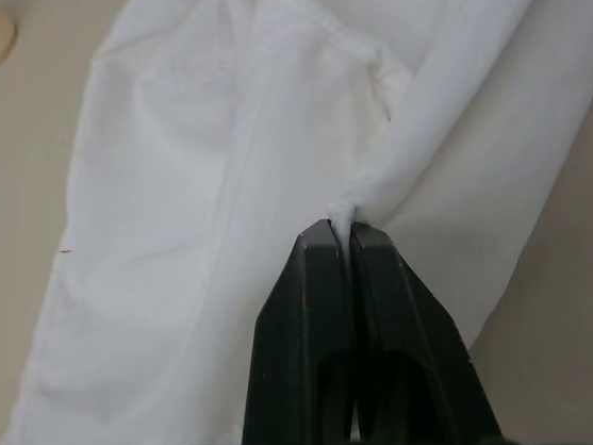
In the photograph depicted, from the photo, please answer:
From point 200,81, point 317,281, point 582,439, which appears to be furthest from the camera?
point 200,81

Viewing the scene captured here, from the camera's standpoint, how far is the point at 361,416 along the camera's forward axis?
0.068 m

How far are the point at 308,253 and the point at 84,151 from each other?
8.29 inches

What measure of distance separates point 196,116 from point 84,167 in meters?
0.080

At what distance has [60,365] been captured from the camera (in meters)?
0.200

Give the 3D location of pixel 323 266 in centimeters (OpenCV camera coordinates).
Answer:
(0.5, 0.7, 7.2)

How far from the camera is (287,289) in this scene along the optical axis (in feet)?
0.234

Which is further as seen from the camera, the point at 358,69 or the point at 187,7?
the point at 187,7

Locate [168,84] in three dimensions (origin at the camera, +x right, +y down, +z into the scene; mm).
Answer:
(-68, -74, 222)

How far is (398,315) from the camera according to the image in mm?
64

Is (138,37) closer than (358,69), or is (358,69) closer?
(358,69)

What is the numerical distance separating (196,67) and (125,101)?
52 millimetres

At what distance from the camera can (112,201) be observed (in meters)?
0.217

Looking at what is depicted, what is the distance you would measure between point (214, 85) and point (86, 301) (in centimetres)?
12.2

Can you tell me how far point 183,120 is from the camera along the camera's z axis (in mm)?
209

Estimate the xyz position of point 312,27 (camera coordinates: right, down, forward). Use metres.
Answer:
(0.006, -0.070, 0.148)

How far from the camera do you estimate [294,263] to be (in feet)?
0.249

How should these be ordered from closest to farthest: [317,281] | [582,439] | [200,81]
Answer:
1. [317,281]
2. [582,439]
3. [200,81]

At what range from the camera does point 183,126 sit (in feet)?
0.679

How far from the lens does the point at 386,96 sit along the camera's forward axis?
0.415ft

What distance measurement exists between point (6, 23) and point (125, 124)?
0.245 meters

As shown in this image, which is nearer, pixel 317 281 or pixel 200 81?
pixel 317 281
